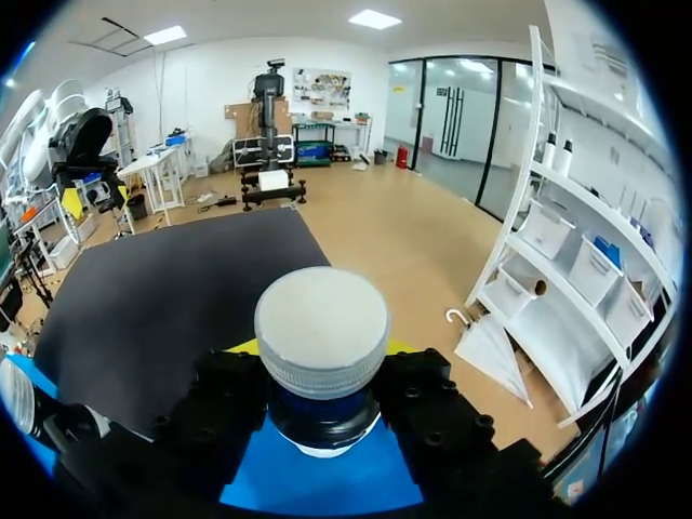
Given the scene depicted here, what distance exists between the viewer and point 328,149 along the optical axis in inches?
149.24

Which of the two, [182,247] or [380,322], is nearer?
[380,322]

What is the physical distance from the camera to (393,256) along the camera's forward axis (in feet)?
5.786

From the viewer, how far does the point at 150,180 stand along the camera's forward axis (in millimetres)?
1949

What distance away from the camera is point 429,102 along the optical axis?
10.087 feet

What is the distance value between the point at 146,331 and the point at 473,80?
13.163 feet

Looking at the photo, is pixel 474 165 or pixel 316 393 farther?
pixel 474 165

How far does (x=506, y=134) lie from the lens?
2047 millimetres

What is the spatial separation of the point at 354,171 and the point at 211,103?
2.755m

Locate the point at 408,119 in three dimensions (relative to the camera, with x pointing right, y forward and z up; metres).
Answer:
(1.427, 3.668, 2.555)

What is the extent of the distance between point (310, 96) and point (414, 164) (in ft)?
7.649

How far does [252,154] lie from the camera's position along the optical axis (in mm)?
3064

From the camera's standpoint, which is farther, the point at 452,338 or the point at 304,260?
the point at 452,338

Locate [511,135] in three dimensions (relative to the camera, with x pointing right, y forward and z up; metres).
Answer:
(2.306, 1.979, 1.519)

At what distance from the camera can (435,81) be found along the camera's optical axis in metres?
2.784

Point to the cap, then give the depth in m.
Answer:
(321, 325), 0.067 m

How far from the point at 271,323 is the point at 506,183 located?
3.380m

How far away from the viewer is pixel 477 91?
2177 mm
